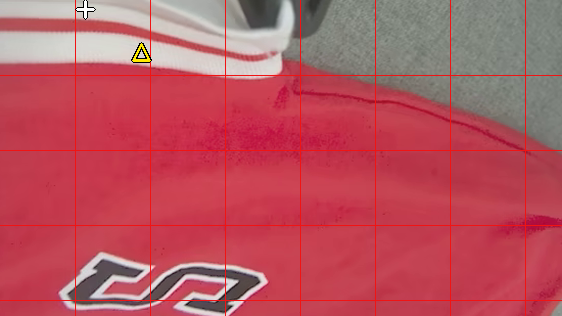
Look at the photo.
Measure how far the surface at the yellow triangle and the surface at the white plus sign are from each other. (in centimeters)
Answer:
1.7
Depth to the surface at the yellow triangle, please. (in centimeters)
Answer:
12.7
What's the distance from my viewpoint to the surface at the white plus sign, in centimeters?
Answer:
11.7
